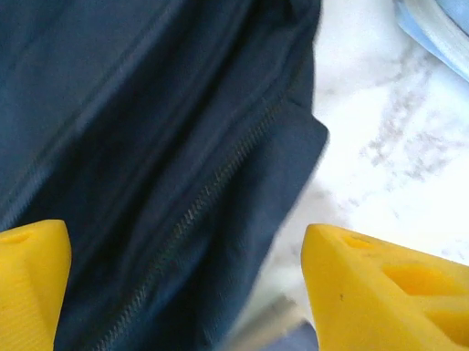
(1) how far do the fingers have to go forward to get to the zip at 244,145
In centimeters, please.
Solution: 2.4
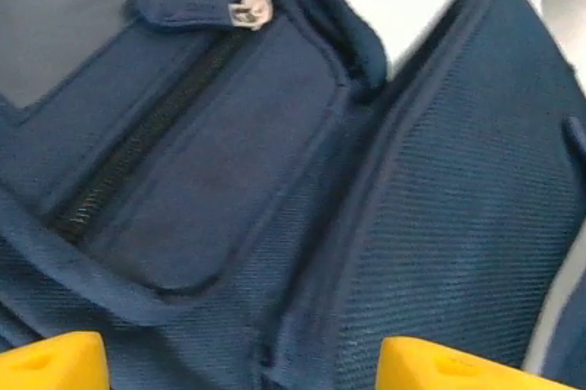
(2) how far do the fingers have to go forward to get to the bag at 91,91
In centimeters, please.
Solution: 6.7
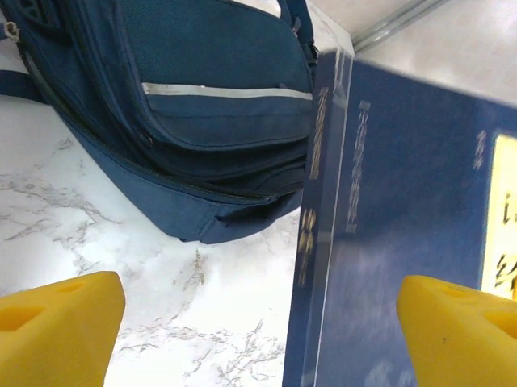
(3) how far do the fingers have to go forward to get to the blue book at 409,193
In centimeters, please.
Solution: 4.3
